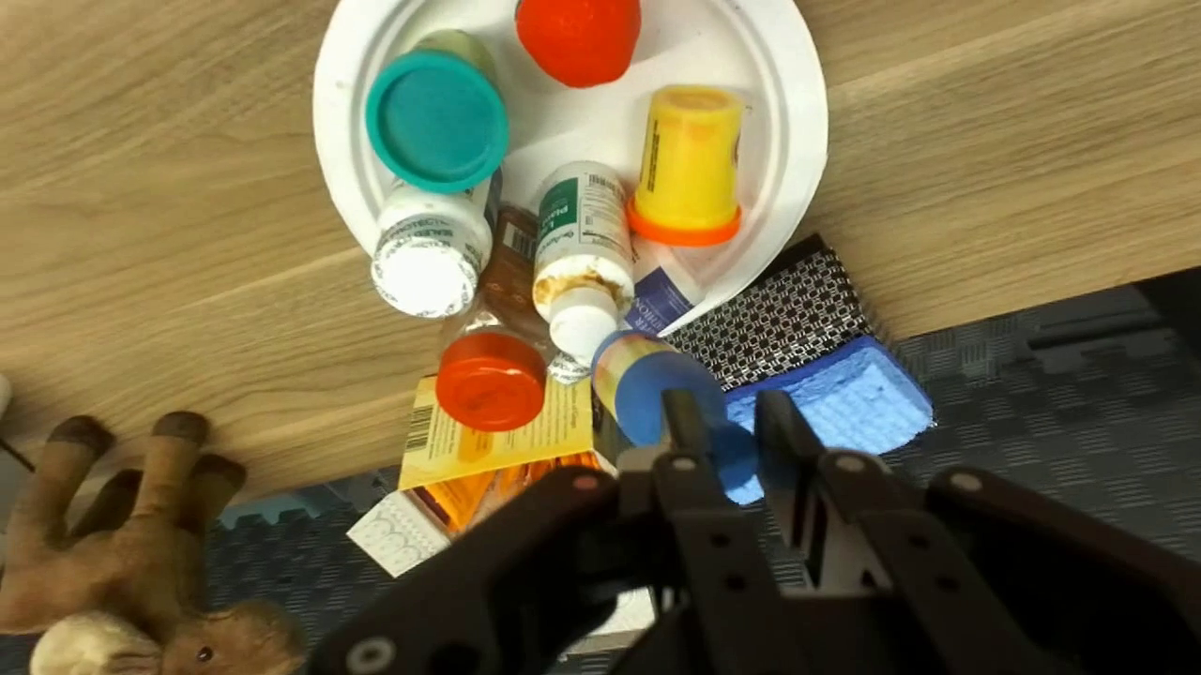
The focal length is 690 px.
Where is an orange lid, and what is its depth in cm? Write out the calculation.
Pixel: (490, 387)
Endpoints: (439, 372), (544, 392)
Apparent size = sqrt((544 - 439)**2 + (392 - 372)**2) = 107 px
Real size ~ 4.3 cm
Depth = focal length * real size / apparent size = 690 * 4.3 / 107 = 27.7 cm
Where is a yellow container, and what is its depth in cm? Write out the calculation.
Pixel: (686, 214)
Endpoints: (683, 246), (687, 86)
Apparent size = sqrt((687 - 683)**2 + (246 - 86)**2) = 160 px
Real size ~ 6.6 cm
Depth = focal length * real size / apparent size = 690 * 6.6 / 160 = 28.5 cm
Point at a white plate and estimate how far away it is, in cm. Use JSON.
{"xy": [723, 43], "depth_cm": 27.9}
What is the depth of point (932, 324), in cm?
40.4
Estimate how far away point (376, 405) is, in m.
0.441
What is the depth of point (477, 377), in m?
0.272
